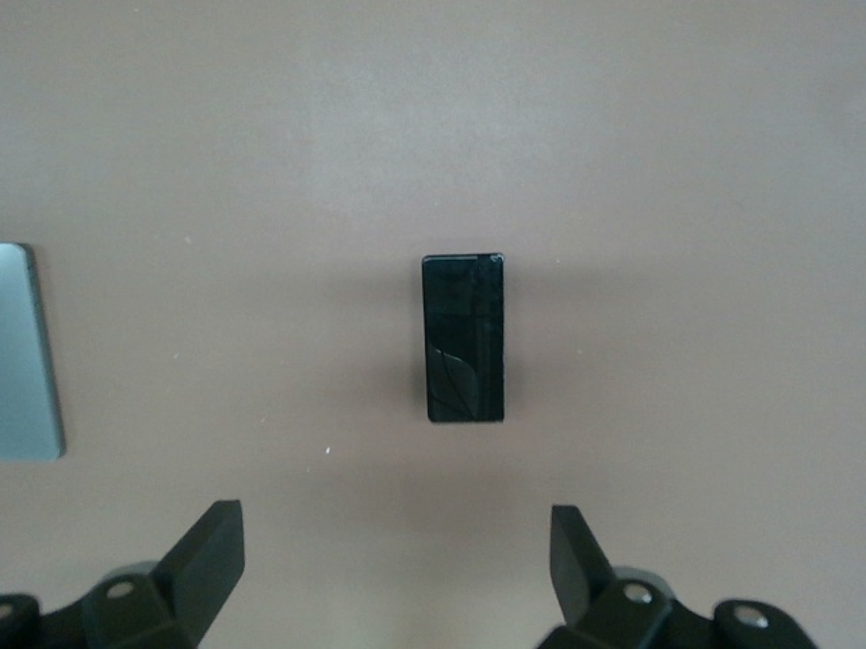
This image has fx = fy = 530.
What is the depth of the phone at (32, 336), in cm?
52.0
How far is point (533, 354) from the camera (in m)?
0.49
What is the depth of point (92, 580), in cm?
55.1
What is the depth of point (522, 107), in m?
0.43
